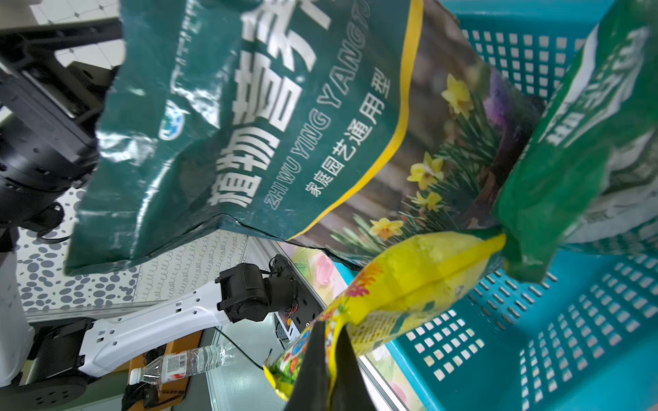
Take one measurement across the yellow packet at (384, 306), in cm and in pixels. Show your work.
Physical size ≈ 3.1 cm
Opposite edges: (359, 272), (404, 332)
Apparent size = √((404 - 359)² + (332 - 272)²) = 75 px
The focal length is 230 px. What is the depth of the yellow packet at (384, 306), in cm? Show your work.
Distance from the camera = focal length × physical size / apparent size = 230 × 3.1 / 75 = 9.5 cm
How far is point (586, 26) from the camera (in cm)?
14.0
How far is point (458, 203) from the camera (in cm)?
15.4
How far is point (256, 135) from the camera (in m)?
0.131
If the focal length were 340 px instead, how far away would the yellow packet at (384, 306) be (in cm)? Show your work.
Distance from the camera = focal length × physical size / apparent size = 340 × 3.1 / 75 = 14.1 cm
